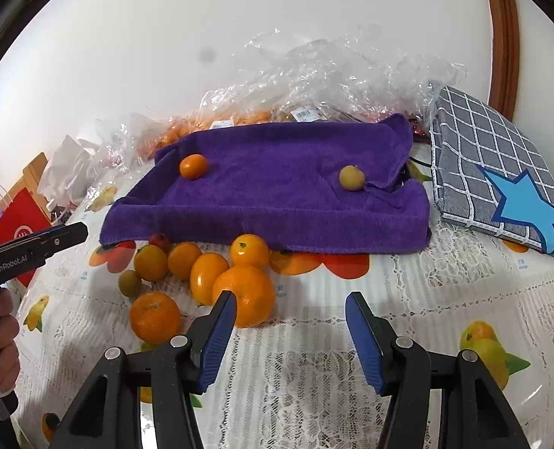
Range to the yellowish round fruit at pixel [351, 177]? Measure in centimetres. approx. 23.2 cm
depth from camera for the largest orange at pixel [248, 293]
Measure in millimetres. approx. 142 mm
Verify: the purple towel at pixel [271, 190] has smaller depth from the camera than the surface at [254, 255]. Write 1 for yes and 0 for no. 0
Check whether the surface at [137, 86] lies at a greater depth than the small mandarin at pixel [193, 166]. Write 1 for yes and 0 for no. 1
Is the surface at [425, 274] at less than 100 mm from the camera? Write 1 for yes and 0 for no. 0
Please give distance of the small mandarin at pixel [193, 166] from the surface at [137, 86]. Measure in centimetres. approx. 40.1 cm
